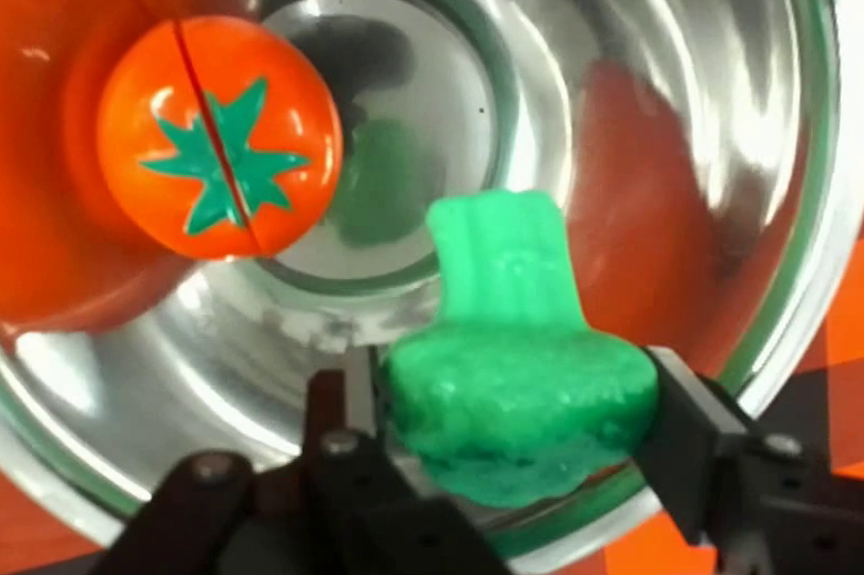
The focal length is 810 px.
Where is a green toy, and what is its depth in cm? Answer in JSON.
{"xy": [512, 394], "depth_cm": 14.2}
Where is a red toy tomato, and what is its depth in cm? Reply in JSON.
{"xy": [219, 146], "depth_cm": 18.1}
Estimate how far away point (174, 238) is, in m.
0.192
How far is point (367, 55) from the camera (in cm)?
22.5
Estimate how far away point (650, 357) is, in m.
0.157
